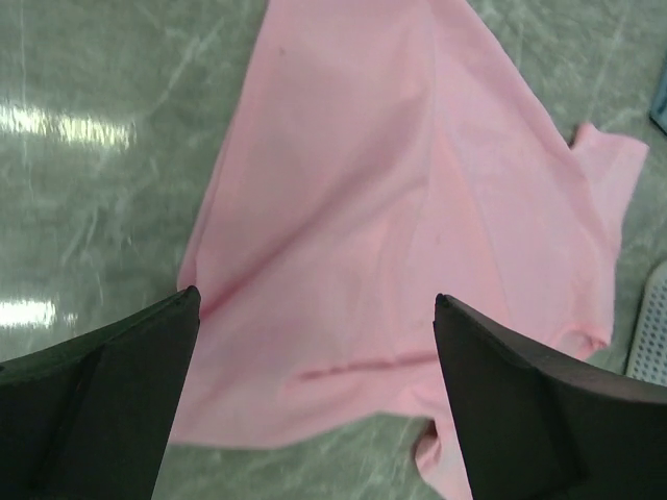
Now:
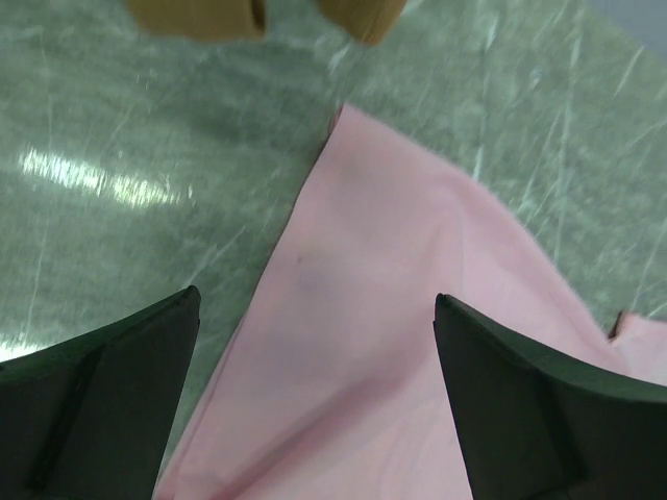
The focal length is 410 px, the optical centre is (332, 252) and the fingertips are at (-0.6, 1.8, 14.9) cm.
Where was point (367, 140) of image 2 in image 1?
out of view
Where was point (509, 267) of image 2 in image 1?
[476, 73]
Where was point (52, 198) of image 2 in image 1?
out of view
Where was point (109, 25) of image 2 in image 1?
out of view
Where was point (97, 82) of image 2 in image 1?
out of view
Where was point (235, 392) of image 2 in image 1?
[236, 187]
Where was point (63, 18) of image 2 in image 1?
out of view
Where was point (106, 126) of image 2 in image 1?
out of view
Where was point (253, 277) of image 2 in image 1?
[239, 73]
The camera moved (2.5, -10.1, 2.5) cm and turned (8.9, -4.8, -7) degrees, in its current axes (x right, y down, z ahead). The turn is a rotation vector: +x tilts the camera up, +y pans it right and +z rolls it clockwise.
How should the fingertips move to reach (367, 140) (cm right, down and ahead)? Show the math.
Match in image 1: out of view, so can't triangulate
Depth by eye ≈ 29.6 cm
Right of the camera = (x − centre x) × depth / focal length = (367 − 332) × 29.6 / 410 = 2.5 cm
Down from the camera = (y − centre y) × depth / focal length = (140 − 252) × 29.6 / 410 = -8.1 cm
Offset = (right, down, depth) − fingertips = (2.5, -8.1, 29.6) − (-0.6, 1.8, 14.9) = (3.1, -9.9, 14.7) cm
Would the fingertips close on that exact spot? no
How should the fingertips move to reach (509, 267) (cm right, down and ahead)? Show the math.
Match in image 1: (476, 73)
Lens distortion: small
Without the rotation = (476, 73) rotated by (-8.9, 4.8, 7) degrees = (524, 160)
Parallax in y = 160 − 267 = -107 px
Pixels from centre = 160 − 252 = -92 px
Depth = (focal length × move down − pixels from centre × move ahead) / parallax = (410 × (-10.1) − (-92) × 2.5) / (-107) = (-4141 − (-230)) / (-107) = -3911 / (-107) = 36.6 cm
Right of the camera = (x − centre x) × depth / focal length = (509 − 332) × 36.6 / 410 = 15.8 cm
Down from the camera = (y − centre y) × depth / focal length = (267 − 252) × 36.6 / 410 = 1.3 cm
Offset = (right, down, depth) − fingertips = (15.8, 1.3, 36.6) − (-0.6, 1.8, 14.9) = (16.4, -0.5, 21.7) cm
Would the fingertips close on that exact spot? no
